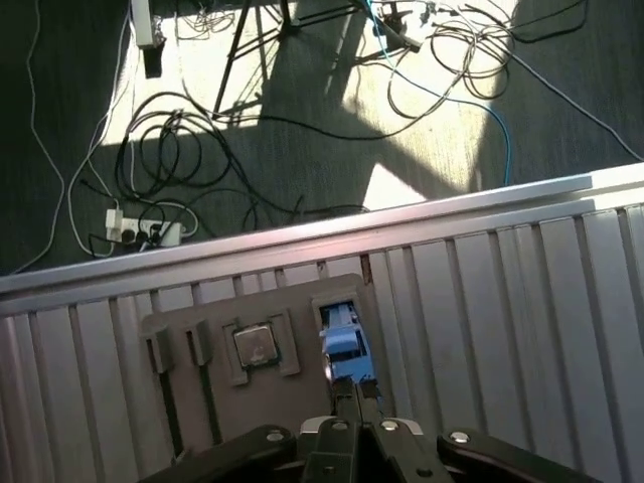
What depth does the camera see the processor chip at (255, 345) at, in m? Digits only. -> 0.347
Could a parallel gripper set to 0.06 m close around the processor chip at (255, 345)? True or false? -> True.
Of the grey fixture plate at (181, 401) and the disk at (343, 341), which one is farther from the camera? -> grey fixture plate
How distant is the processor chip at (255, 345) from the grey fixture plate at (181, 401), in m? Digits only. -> 0.088
